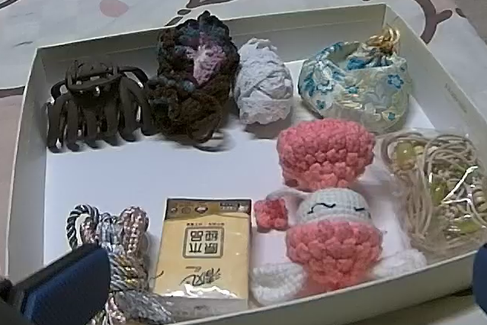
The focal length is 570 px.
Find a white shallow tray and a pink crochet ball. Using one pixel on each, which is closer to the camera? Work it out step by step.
White shallow tray: at (146, 172), depth ≈ 39.7 cm
Pink crochet ball: at (328, 151), depth ≈ 33.8 cm
Comparison: 33.8 < 39.7
Closer to the camera: pink crochet ball
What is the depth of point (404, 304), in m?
0.310
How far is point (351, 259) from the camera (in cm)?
30.4
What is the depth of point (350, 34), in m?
0.513
